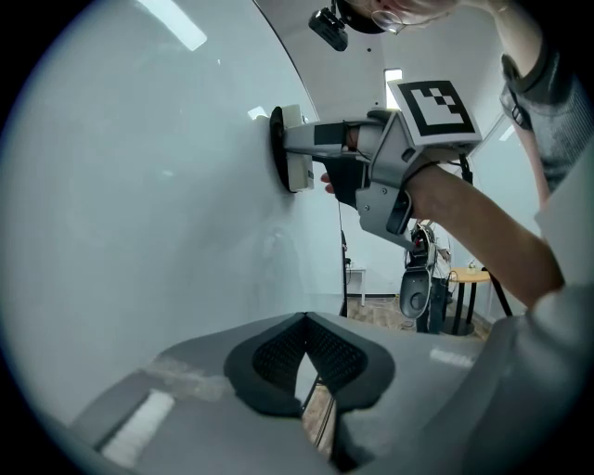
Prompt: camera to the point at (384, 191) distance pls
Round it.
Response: The depth is 11 centimeters.

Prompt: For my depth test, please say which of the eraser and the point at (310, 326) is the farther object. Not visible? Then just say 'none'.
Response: It would be the eraser.

